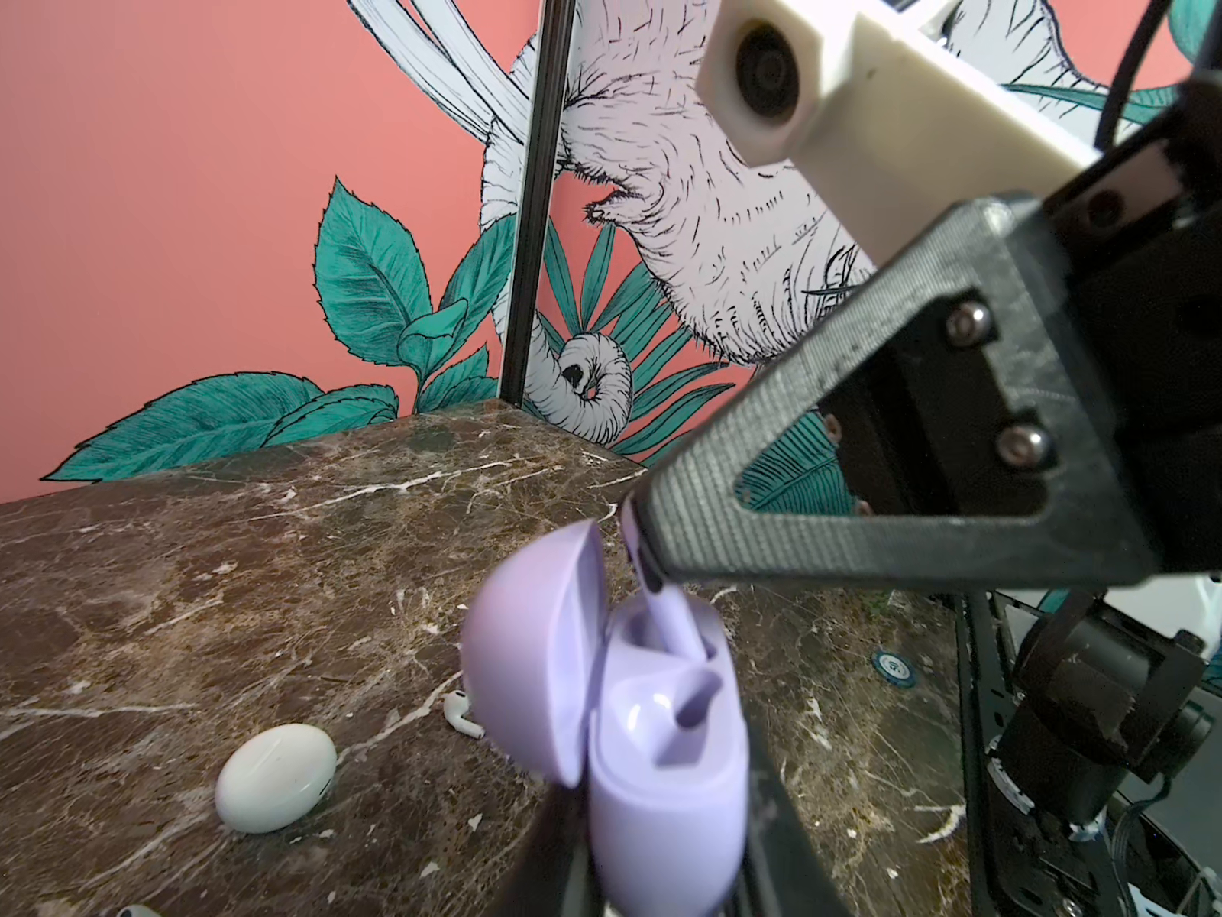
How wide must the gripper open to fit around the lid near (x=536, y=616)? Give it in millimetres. Approx. 19 millimetres.
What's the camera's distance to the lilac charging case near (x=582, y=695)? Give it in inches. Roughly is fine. Approx. 3 inches.
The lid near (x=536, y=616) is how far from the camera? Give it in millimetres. Approx. 68 millimetres.
